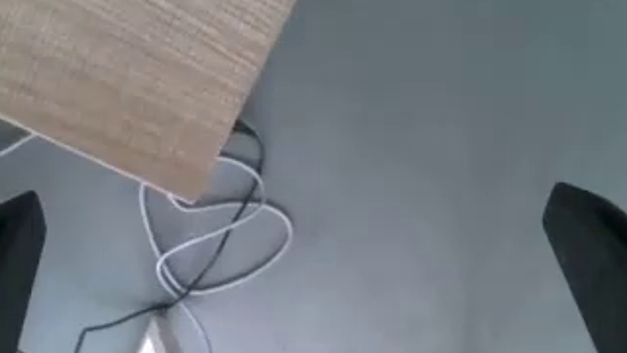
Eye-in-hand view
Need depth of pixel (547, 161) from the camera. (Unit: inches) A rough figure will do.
50

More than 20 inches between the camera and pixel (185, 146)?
No

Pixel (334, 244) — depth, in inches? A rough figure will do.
45

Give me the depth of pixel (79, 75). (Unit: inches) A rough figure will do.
11

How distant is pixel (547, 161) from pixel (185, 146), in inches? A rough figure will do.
43

